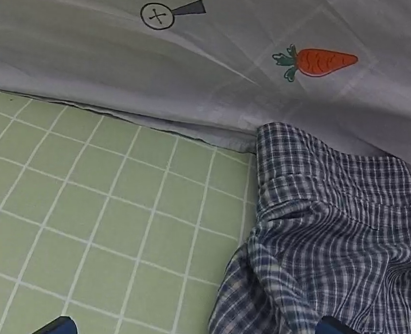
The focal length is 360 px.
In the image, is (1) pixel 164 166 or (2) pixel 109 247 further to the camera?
(1) pixel 164 166

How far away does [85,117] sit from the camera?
33.4 centimetres

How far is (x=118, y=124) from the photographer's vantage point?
0.341 metres

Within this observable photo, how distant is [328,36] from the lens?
0.286 meters

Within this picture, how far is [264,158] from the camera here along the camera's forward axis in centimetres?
33.1

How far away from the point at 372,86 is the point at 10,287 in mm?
340

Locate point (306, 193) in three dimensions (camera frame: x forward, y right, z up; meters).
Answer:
(0.293, 0.084, -0.021)

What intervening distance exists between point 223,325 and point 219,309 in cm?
1.2

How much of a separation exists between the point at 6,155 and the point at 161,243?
0.492ft

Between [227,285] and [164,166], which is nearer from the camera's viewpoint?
[227,285]

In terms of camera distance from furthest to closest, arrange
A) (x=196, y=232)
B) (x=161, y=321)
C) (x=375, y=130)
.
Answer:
(x=375, y=130), (x=196, y=232), (x=161, y=321)

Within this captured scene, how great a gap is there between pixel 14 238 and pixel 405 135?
375 mm

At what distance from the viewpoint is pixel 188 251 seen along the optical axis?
27.3 cm

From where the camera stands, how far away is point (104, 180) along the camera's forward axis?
29.0cm

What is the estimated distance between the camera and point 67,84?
33.1 centimetres

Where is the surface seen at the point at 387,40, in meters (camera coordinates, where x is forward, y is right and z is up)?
(0.277, 0.156, 0.117)

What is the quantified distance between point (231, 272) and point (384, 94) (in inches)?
8.66

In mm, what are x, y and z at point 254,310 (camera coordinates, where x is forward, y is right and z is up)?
(237, 35, -98)

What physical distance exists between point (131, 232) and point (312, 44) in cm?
21.6

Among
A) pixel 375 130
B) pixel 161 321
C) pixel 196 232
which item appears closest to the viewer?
pixel 161 321

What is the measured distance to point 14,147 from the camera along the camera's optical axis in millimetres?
281

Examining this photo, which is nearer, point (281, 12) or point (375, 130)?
point (281, 12)

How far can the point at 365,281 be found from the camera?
27.3 centimetres
